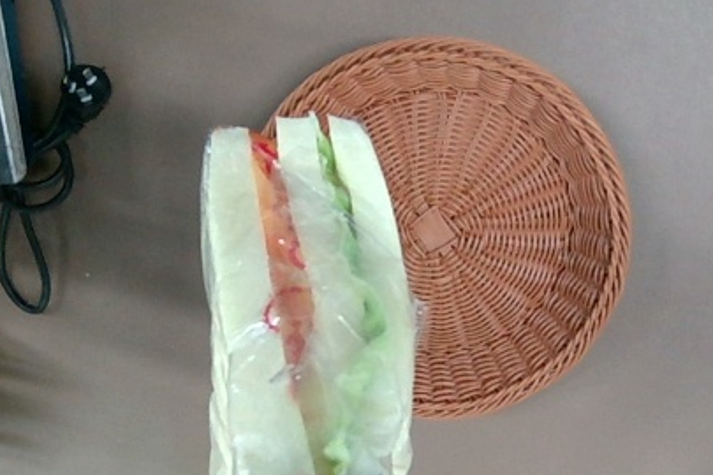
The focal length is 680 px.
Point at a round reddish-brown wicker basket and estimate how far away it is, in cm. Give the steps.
Position in the image: (502, 175)
Endpoints: (401, 39), (559, 377)
Span in the image = sqrt((559 - 401)^2 + (377 - 39)^2) = 373 px
Physical span ≈ 28.1 cm
Distance = focal length * physical span / span in the image = 680 * 28.1 / 373 = 51.2 cm
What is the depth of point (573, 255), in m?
0.54
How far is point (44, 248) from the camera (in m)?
0.60
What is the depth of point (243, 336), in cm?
13.4
